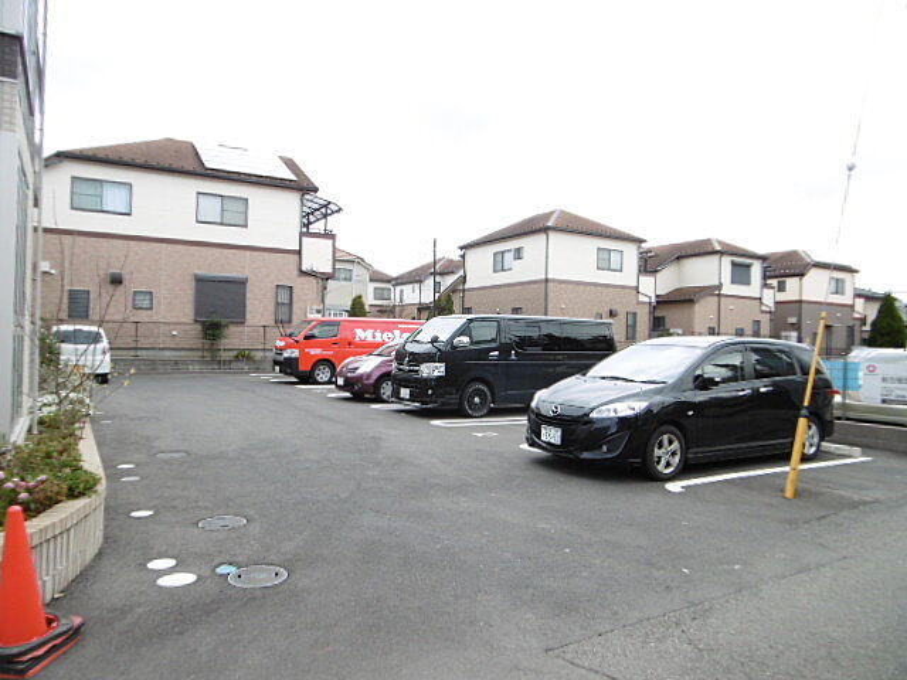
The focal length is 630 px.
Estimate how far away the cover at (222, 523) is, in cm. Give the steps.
Edges: (197, 523), (247, 522)
True span: about 38.3 cm
Span in the image = sqrt((247 - 197)^2 + (523 - 522)^2) = 50 px
Distance from the camera = focal length * true span / span in the image = 630 * 38.3 / 50 = 482.6 cm
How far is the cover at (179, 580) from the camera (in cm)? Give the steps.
Edges: (156, 580), (197, 578)
True span: about 24.9 cm
Span in the image = sqrt((197 - 156)^2 + (580 - 578)^2) = 41 px
Distance from the camera = focal length * true span / span in the image = 630 * 24.9 / 41 = 382.6 cm
